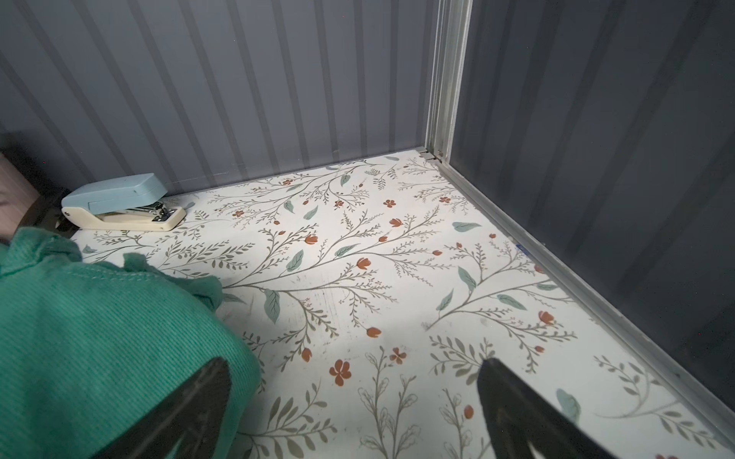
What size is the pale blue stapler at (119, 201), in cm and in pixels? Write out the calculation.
True size: about 13.1 cm
Opposite edges: (62, 200), (161, 202)
Apparent size = sqrt((161 - 62)^2 + (202 - 200)^2) = 99 px
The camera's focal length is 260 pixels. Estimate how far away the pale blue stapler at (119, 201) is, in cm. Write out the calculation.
Distance = focal length * true size / apparent size = 260 * 13.1 / 99 = 34.4 cm
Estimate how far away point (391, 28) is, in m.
0.396
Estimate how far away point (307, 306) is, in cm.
24.2
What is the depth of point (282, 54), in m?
0.382
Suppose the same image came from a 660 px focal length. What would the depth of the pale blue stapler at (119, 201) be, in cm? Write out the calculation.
Distance = focal length * true size / apparent size = 660 * 13.1 / 99 = 87.3 cm
